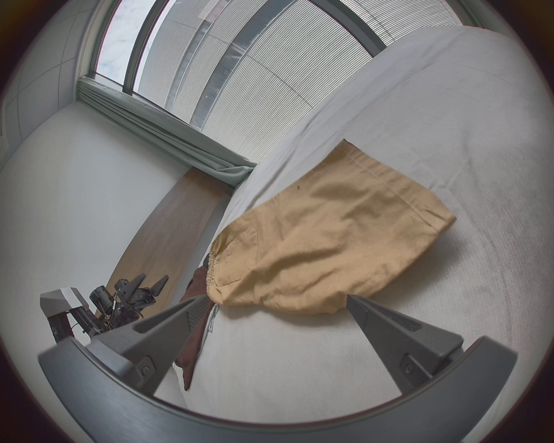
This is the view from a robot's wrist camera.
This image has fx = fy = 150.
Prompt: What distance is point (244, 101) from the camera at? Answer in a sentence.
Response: Looking through the camera, point (244, 101) is about 35.0 in away.

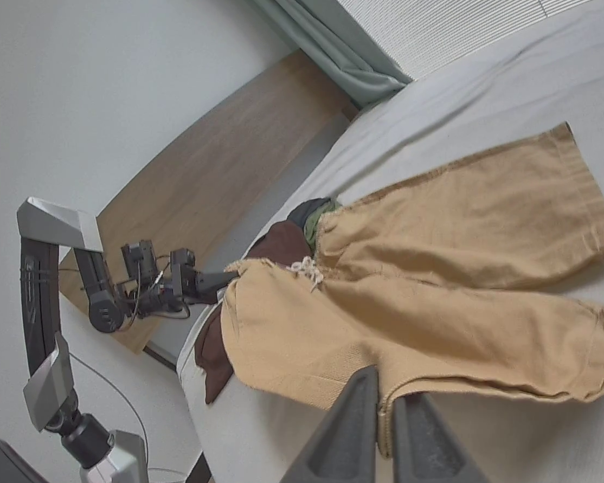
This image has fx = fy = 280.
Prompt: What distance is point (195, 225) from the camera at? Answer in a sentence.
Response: Looking through the camera, point (195, 225) is about 40.9 in away.

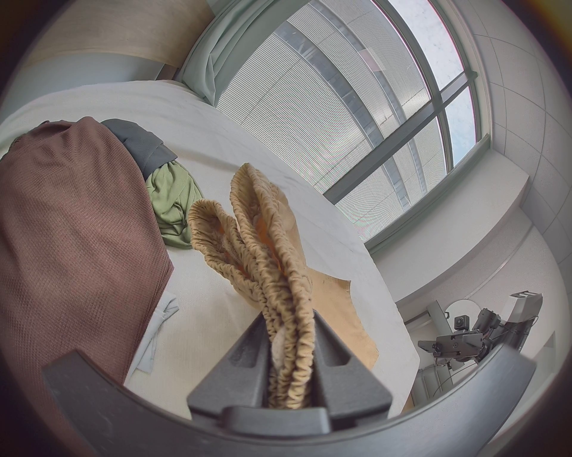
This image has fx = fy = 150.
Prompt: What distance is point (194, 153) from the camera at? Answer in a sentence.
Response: Looking through the camera, point (194, 153) is about 12.4 in away.

